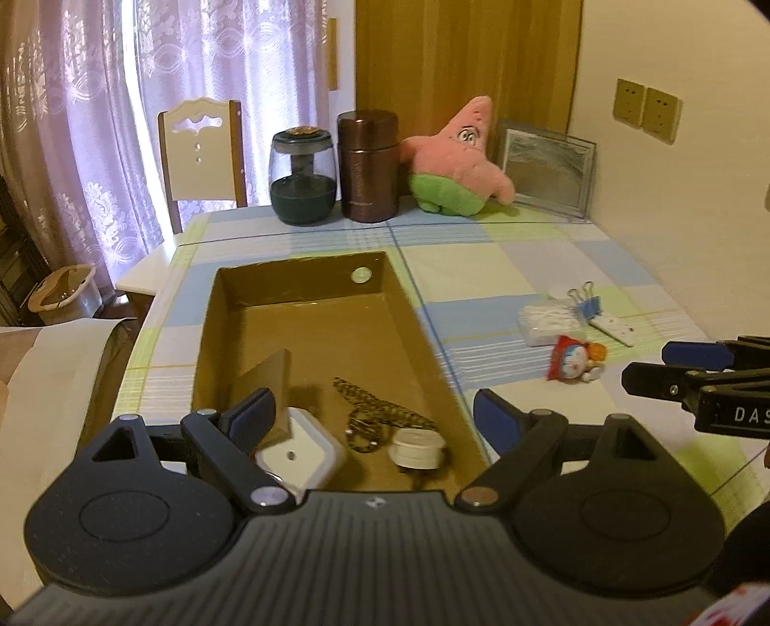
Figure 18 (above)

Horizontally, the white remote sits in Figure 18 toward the right.
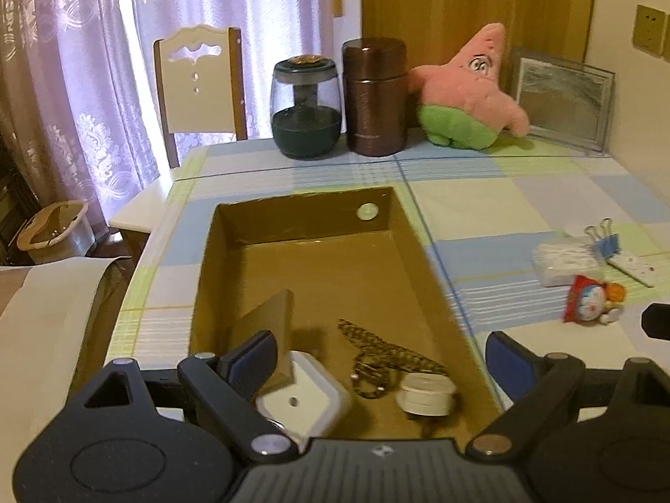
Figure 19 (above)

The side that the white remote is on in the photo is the right.
